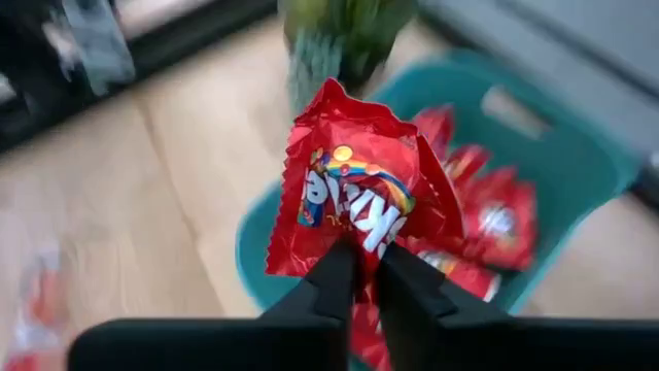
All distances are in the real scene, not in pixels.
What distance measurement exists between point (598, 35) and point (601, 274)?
62.52 inches

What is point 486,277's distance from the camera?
7.67 inches

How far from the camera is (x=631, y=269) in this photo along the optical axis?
0.735 ft

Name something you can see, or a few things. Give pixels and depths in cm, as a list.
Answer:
- glossy red foil-like candy packet (354,191): 9.2 cm

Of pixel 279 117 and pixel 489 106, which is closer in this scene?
pixel 489 106

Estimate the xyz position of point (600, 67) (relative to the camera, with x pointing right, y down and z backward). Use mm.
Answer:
(1013, -454, -1235)

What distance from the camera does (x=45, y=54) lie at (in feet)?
1.048

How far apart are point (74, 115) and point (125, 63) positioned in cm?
8.0

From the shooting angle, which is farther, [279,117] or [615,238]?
[279,117]

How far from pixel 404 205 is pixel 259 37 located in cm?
35.5

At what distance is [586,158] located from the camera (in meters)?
0.200

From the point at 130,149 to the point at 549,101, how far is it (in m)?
0.360

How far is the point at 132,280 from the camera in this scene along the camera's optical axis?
0.877 feet

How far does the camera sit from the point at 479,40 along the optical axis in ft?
1.016

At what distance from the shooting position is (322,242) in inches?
4.25

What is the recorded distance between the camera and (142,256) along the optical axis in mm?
276

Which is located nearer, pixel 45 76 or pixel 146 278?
pixel 146 278

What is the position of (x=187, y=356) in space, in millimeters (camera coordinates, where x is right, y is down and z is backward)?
(-15, 18, -35)
